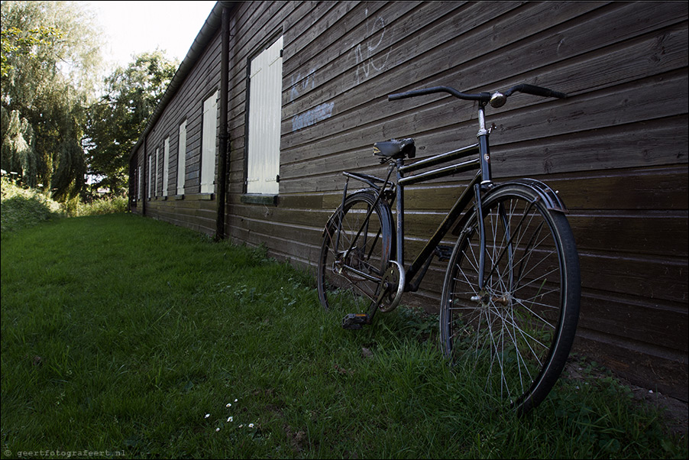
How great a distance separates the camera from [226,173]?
632 cm

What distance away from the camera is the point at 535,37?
186 cm

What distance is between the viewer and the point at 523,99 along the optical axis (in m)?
1.91

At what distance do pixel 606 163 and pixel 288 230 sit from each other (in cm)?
313

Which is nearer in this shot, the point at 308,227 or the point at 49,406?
the point at 49,406

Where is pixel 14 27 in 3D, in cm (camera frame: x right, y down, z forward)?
(-977, -597, 1151)

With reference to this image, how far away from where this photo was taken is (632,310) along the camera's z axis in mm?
1505

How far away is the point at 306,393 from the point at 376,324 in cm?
65

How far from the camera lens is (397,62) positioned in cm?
274

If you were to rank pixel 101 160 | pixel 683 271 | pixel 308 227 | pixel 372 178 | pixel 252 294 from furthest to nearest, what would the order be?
pixel 101 160
pixel 308 227
pixel 252 294
pixel 372 178
pixel 683 271

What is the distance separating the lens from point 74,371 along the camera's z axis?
191 cm

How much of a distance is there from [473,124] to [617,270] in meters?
1.04

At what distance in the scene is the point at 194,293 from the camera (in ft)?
10.4

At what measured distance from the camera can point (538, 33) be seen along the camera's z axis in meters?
1.84

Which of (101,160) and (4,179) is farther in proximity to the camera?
(101,160)

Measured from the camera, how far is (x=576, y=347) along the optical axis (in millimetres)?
1678

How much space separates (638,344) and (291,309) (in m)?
1.86

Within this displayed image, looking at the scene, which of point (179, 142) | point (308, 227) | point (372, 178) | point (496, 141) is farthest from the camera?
point (179, 142)

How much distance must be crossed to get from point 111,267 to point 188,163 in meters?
5.59

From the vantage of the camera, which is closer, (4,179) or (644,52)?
(644,52)

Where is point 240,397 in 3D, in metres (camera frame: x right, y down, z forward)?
(-0.43, 0.70, 1.63)

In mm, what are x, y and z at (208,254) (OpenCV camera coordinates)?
(-1654, 292, 4723)

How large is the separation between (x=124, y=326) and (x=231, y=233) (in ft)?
12.1
